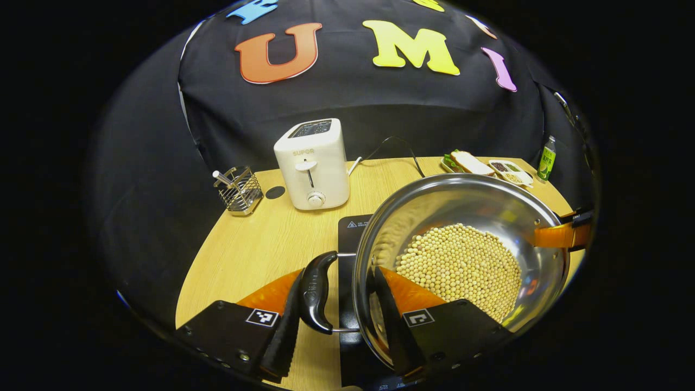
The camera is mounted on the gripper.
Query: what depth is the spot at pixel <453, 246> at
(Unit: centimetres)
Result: Approx. 18.0 centimetres
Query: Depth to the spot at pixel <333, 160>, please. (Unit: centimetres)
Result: Approx. 27.8 centimetres
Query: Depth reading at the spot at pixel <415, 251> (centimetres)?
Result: Approx. 18.5 centimetres
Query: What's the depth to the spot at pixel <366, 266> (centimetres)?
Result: Approx. 11.8 centimetres
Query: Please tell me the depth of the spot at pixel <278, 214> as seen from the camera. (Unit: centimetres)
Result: Approx. 33.3 centimetres
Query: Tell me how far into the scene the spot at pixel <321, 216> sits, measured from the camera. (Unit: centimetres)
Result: Approx. 32.2 centimetres
